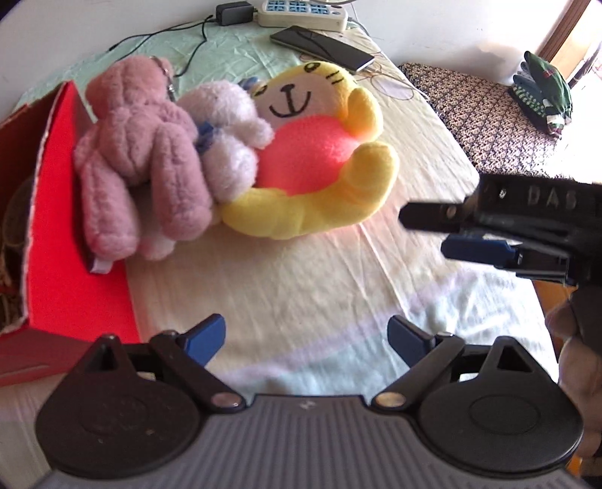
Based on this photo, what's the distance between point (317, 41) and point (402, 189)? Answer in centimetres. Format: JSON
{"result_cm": 29.8}
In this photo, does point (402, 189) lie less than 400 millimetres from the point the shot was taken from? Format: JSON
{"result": true}
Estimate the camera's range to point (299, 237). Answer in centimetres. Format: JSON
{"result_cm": 23.9}
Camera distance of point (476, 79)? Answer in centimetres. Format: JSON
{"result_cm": 66.9}
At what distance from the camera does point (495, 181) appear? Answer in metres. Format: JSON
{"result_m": 0.086}
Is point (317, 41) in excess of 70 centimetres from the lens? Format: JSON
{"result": false}
